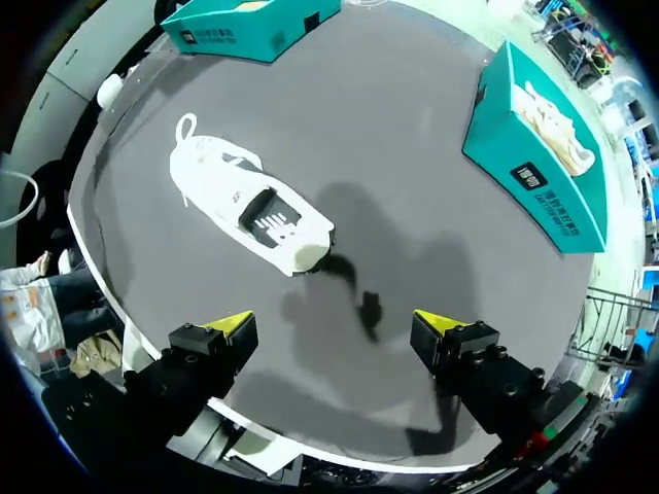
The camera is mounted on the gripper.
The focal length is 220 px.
distance from point <378, 340> to point <510, 315> (millimetres): 263
point <339, 381> z-depth (millimetres): 284
camera depth of point <267, 376> (millimetres): 285
point <510, 315> z-depth (millimetres): 288
depth of point <378, 340> (millimetres): 288
distance from camera to point <450, 240> (millimetres): 297
point <256, 403> range from camera (millimetres): 281
